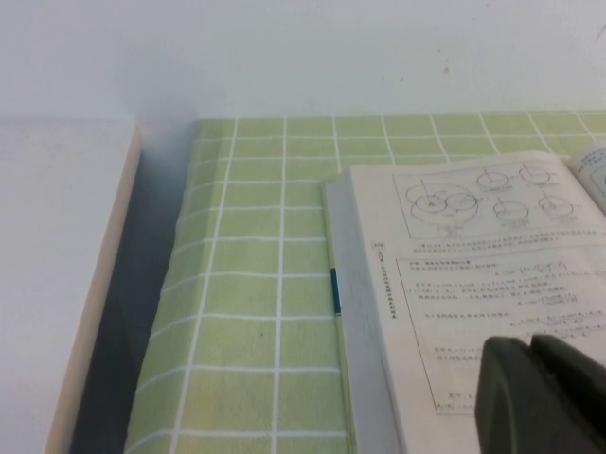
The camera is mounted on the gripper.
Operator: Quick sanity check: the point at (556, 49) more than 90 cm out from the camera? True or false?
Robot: false
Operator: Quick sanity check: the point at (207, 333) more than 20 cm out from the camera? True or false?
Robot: true
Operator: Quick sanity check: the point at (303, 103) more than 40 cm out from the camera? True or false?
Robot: true
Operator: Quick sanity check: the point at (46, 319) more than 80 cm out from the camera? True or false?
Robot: false
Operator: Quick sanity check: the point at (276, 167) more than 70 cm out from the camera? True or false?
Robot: false
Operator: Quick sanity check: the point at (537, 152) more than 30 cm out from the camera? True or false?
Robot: true
